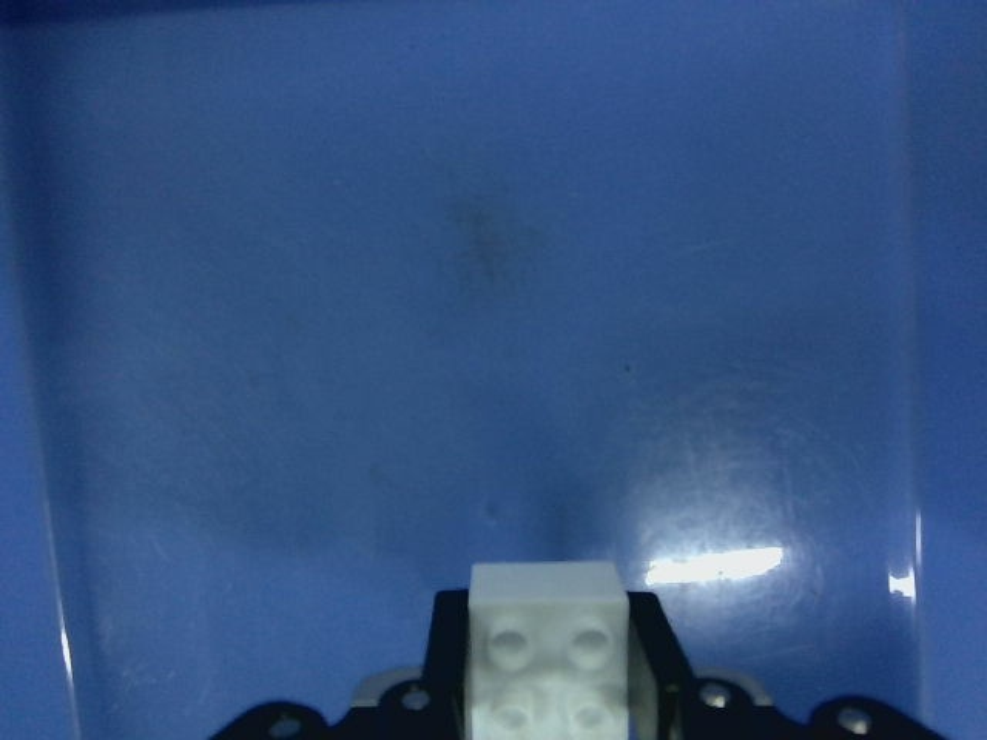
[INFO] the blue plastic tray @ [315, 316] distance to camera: 174 mm
